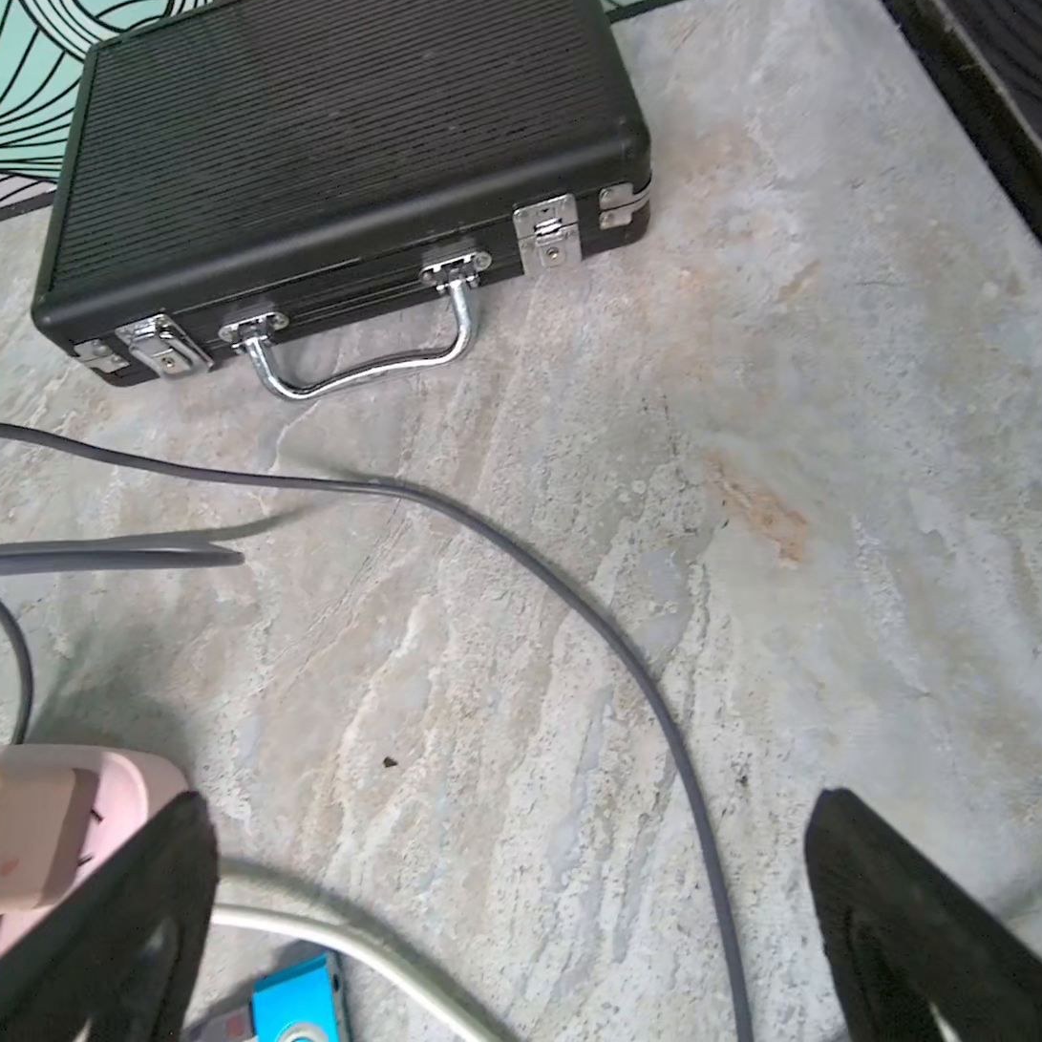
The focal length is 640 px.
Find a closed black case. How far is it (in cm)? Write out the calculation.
Pixel: (347, 125)
Edge pixels: (36, 286), (628, 77)
Span in pixels = sqrt((628 - 36)^2 + (286 - 77)^2) = 628 px
True span: about 29.6 cm
Distance = focal length * true span / span in pixels = 640 * 29.6 / 628 = 30.2 cm
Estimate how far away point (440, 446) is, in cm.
31.1
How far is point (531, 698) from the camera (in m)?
0.259
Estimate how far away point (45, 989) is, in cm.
6.6
